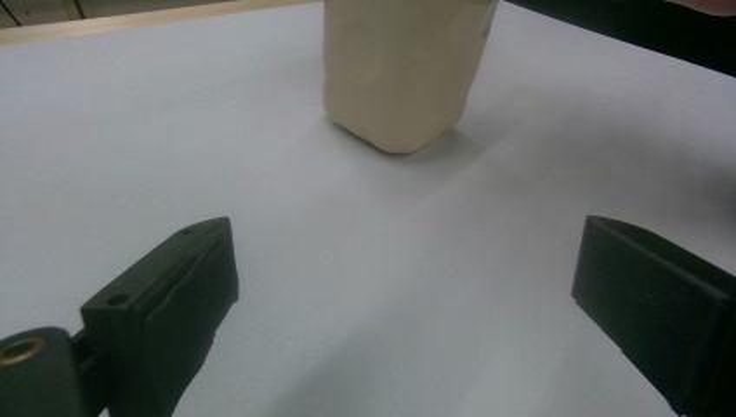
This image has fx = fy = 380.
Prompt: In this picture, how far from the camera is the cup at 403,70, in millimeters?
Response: Approximately 199 mm.

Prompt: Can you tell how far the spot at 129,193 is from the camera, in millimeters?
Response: Approximately 198 mm.

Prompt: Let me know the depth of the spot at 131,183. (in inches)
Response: Approximately 8.0 in.

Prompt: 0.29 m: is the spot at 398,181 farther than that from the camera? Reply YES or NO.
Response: NO.

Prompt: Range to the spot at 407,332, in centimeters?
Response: Approximately 16.0 cm.

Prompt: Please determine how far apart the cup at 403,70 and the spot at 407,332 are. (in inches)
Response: Approximately 5.2 in.

